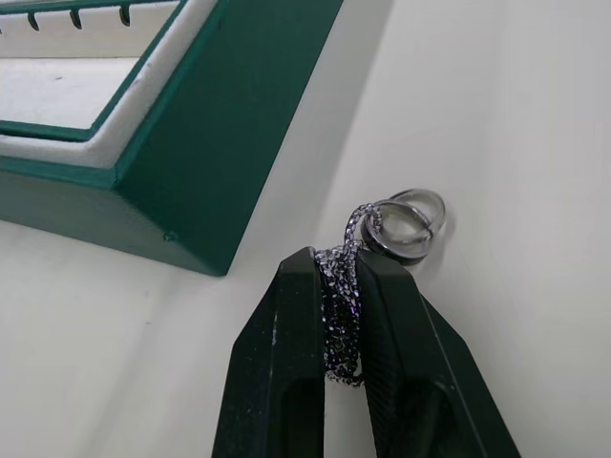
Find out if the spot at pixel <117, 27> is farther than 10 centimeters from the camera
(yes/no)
Yes.

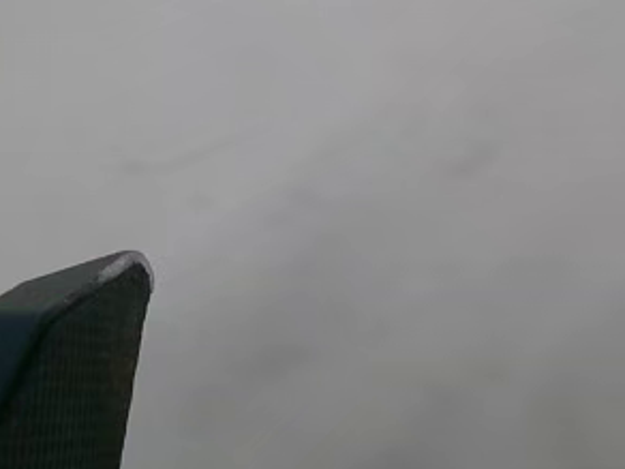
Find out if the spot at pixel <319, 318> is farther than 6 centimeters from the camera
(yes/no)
Yes.

